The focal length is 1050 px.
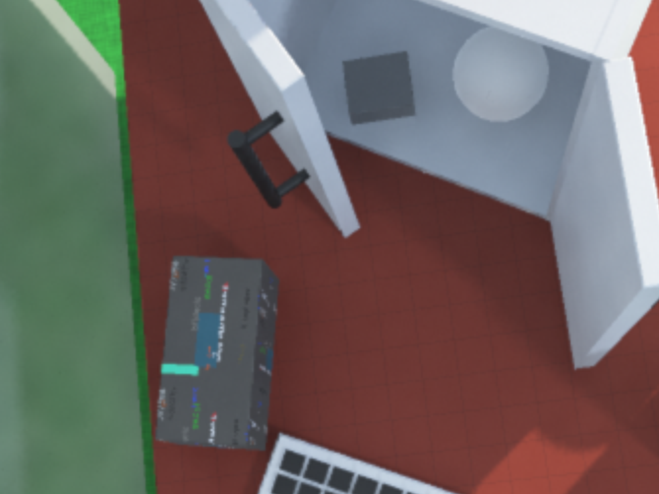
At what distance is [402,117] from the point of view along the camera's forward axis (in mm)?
828

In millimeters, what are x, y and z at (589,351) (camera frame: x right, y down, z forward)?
(171, 69, 686)

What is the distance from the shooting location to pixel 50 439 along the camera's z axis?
1.114 metres

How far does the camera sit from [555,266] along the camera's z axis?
795 mm

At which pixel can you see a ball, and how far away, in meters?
[500, 73], 0.757 meters

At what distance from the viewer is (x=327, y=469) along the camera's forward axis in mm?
763

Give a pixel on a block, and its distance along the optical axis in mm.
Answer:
(378, 87), 812 mm

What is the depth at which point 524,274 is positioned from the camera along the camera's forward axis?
0.797 meters

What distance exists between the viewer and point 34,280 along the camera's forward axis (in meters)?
1.140

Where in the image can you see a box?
[217,353]

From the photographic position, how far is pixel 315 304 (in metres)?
0.812

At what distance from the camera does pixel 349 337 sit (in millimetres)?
802

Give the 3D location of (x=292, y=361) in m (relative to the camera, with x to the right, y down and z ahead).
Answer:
(-0.029, 0.088, 0.803)
